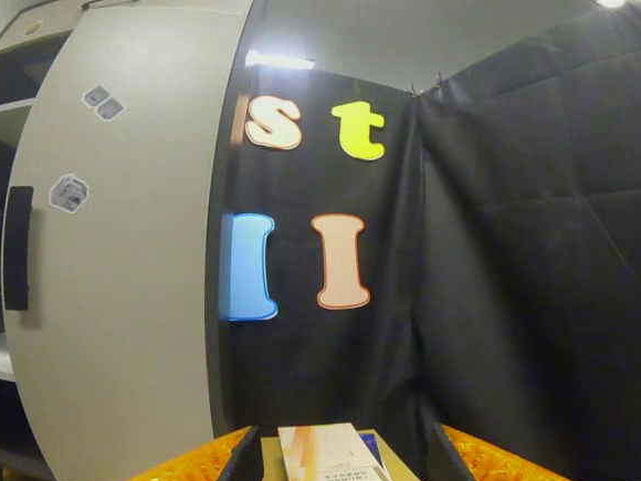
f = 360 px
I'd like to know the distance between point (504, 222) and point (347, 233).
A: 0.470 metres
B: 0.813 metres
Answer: A
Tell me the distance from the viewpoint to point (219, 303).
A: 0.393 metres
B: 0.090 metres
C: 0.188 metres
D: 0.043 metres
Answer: A
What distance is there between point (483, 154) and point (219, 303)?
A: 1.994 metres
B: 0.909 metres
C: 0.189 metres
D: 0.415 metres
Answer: B
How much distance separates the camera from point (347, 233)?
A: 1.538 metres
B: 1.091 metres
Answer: B
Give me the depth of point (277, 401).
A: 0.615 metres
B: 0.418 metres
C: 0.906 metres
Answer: C
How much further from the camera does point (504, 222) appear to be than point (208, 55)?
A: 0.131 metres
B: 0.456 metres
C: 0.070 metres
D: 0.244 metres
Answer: B
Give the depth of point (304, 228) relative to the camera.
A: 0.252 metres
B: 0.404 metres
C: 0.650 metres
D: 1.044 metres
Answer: D
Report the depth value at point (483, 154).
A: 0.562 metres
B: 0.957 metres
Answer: B
